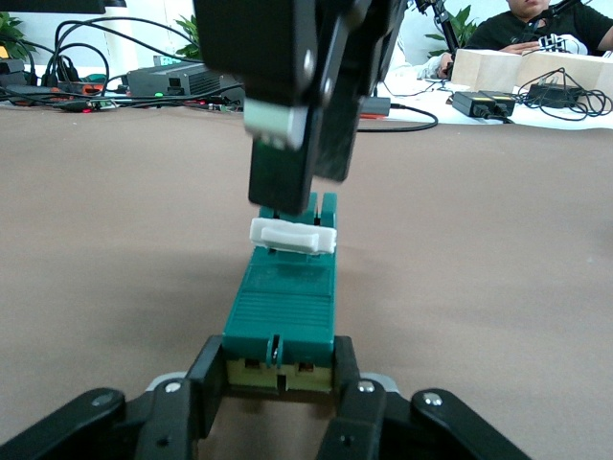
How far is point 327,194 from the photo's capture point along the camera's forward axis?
214 millimetres

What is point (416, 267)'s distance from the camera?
0.762 ft

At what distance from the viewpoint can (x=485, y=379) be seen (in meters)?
0.159

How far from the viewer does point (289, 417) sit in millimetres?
142

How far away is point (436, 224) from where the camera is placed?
0.933ft

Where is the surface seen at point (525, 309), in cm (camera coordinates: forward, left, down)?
(20.0, -11.7, 4.1)

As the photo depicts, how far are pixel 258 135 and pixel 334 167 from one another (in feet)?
0.225

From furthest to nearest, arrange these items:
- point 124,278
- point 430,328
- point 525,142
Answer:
point 525,142 → point 124,278 → point 430,328

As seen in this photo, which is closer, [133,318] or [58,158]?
[133,318]

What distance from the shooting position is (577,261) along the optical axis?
0.243 meters

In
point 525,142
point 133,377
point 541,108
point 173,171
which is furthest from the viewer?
point 541,108

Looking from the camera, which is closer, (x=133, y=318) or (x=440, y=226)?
(x=133, y=318)

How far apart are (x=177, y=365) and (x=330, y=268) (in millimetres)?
81

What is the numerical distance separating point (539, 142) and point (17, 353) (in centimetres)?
58.8

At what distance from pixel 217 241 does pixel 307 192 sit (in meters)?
0.126

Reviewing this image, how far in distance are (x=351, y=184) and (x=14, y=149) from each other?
1.291ft

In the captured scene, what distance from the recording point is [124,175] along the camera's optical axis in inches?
14.22

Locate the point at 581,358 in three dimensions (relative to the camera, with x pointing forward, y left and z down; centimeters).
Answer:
(17.0, -12.6, 5.7)

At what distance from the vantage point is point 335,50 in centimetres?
11.9

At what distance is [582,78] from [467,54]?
29.4cm

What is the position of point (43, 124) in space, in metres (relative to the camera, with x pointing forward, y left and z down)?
(0.537, 0.388, -0.161)

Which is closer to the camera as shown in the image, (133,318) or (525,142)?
(133,318)

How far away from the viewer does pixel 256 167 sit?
15.0 cm
